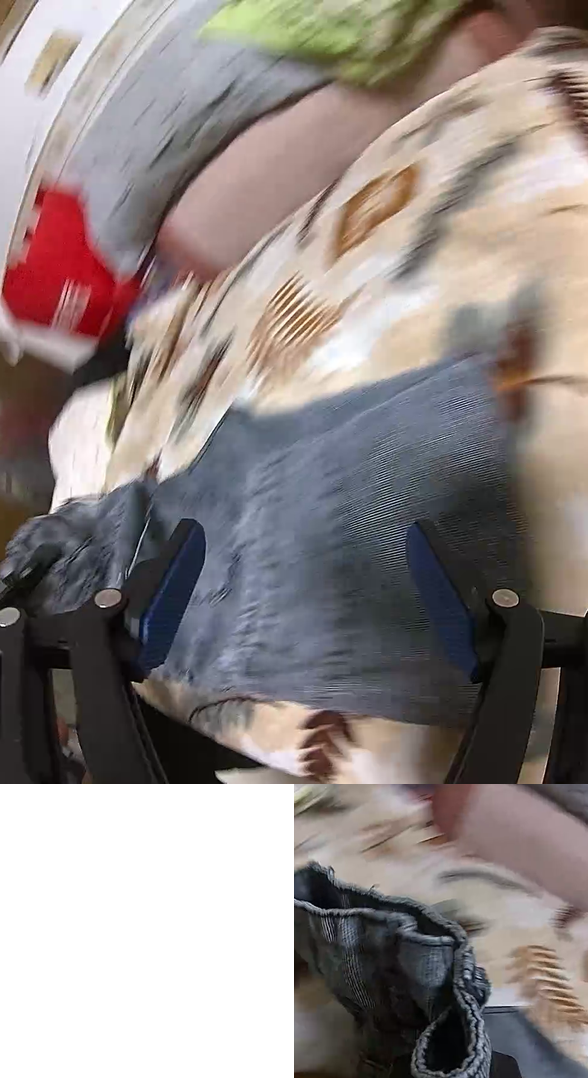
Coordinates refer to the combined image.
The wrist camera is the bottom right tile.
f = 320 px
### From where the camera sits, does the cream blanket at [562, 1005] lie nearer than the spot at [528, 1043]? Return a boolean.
false

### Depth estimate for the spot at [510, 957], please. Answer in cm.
about 41.8 cm

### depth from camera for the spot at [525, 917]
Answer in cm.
about 51.2 cm

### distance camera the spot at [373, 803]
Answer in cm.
about 59.4 cm

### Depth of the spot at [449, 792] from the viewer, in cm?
about 64.5 cm

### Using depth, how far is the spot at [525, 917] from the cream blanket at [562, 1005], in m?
about 0.174 m

